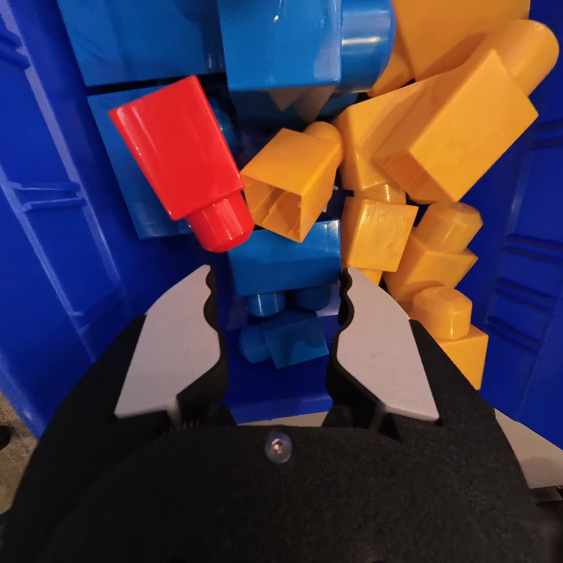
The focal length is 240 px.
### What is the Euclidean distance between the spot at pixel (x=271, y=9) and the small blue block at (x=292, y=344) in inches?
approximately 5.8 inches

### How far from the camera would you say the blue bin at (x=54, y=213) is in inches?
approximately 3.5 inches

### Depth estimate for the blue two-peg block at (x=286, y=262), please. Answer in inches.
approximately 5.1 inches

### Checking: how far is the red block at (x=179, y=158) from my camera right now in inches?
approximately 3.3 inches

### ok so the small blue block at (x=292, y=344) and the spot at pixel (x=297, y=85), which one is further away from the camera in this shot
the small blue block at (x=292, y=344)

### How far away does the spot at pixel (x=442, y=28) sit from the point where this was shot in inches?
approximately 3.6 inches

